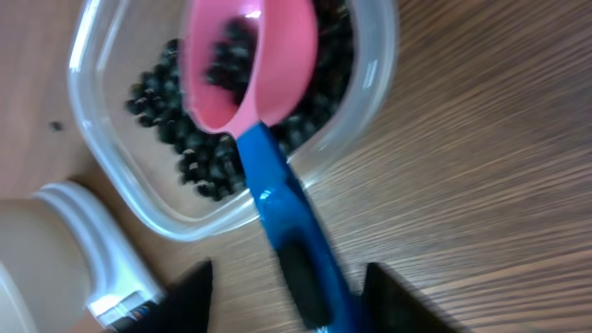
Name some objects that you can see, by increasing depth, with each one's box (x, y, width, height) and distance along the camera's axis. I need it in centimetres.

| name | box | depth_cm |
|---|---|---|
| black bean | [225, 18, 28, 24] | 15.1 |
| black bean | [214, 42, 16, 17] | 15.2 |
| black bean | [229, 174, 17, 18] | 15.9 |
| black bean | [223, 158, 20, 19] | 16.0 |
| black bean | [165, 39, 14, 15] | 16.6 |
| black bean | [209, 160, 18, 19] | 16.7 |
| black bean | [153, 64, 16, 16] | 17.3 |
| black bean | [186, 130, 19, 21] | 17.3 |
| black bean | [176, 117, 19, 21] | 17.3 |
| black bean | [195, 183, 20, 14] | 17.4 |
| black bean | [141, 72, 19, 19] | 17.4 |
| black bean | [195, 147, 17, 16] | 17.5 |
| black bean | [130, 83, 15, 17] | 17.5 |
| black bean | [125, 100, 17, 15] | 17.7 |
| black bean | [143, 105, 17, 14] | 17.8 |
| black bean | [158, 122, 18, 22] | 18.0 |
| black bean | [137, 115, 18, 13] | 18.0 |
| black bean | [177, 156, 16, 17] | 18.1 |
| black bean | [174, 140, 12, 14] | 18.1 |
| clear plastic container | [68, 0, 330, 241] | 24.2 |

